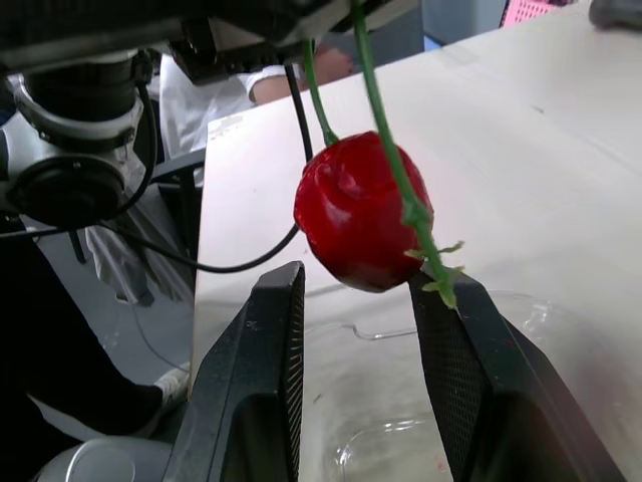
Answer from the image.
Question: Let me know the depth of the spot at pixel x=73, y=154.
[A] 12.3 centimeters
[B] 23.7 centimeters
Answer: [B]

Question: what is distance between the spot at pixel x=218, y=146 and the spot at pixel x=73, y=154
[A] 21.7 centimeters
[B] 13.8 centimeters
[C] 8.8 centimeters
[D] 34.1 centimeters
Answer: [D]

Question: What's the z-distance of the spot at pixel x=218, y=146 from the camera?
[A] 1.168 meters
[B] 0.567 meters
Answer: [B]

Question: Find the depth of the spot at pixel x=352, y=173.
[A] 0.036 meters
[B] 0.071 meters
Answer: [B]

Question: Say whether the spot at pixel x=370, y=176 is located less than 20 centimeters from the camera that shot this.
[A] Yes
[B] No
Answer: [A]

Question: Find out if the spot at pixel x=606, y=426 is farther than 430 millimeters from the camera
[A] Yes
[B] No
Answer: [B]

